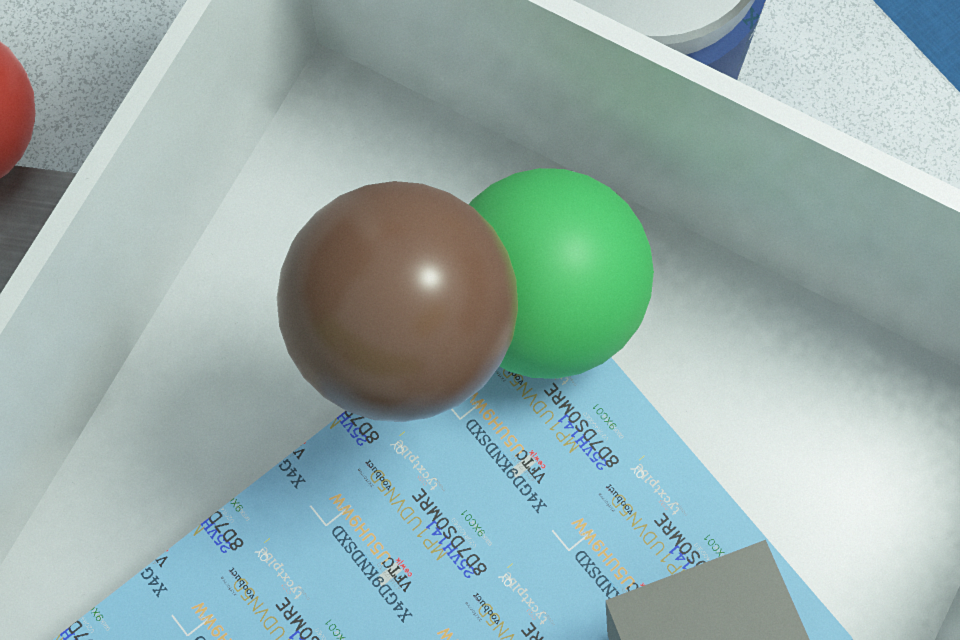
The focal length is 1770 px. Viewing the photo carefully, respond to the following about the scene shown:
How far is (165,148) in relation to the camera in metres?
0.549

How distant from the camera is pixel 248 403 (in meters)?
0.611

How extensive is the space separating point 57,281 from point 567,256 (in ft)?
0.493

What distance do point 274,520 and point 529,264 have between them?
0.124 metres

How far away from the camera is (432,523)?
0.574m

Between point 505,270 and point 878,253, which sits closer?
point 505,270

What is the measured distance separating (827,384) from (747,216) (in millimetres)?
69

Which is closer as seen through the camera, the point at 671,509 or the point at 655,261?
the point at 671,509

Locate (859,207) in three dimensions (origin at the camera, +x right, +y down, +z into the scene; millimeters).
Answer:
(115, -34, 539)

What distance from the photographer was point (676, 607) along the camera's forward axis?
51.5cm

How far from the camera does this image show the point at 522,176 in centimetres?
55.0

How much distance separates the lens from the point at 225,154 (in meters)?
0.608

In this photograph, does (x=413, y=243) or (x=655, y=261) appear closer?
(x=413, y=243)

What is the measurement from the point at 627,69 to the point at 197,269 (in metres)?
0.180

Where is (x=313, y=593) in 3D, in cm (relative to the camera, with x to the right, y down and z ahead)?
(-5.3, 8.8, 56.8)

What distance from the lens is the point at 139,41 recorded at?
0.650m

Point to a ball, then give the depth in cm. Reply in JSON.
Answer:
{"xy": [569, 269], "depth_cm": 52.9}

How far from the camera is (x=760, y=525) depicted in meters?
0.600
